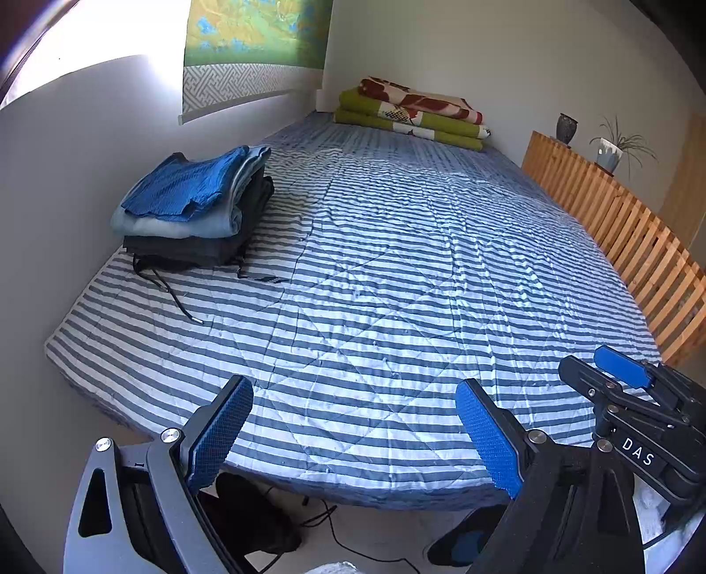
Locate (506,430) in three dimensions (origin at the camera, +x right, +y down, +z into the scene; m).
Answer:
(0.053, 0.046, 0.077)

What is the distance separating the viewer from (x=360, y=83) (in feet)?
3.784

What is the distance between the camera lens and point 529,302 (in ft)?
1.398

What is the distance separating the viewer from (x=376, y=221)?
21.50 inches

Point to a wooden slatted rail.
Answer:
(617, 220)

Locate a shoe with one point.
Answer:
(463, 543)

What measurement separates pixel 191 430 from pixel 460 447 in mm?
274

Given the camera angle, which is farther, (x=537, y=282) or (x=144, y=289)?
(x=537, y=282)

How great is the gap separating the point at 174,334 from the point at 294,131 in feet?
3.883

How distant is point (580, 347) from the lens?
0.364 metres

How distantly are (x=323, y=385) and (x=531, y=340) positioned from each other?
331 millimetres

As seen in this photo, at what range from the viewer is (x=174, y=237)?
0.347 metres

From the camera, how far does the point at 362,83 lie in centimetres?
115.3

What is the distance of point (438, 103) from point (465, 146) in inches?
11.96

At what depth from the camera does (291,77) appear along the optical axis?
3.171 feet

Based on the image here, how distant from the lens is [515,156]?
1.612 metres

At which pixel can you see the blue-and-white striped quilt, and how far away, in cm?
(397, 265), 45.7 cm

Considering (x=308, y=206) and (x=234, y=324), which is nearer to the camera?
(x=234, y=324)

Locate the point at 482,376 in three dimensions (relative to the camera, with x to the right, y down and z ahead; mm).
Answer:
(169, 101, 319)

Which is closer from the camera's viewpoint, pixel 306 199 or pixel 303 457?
pixel 303 457
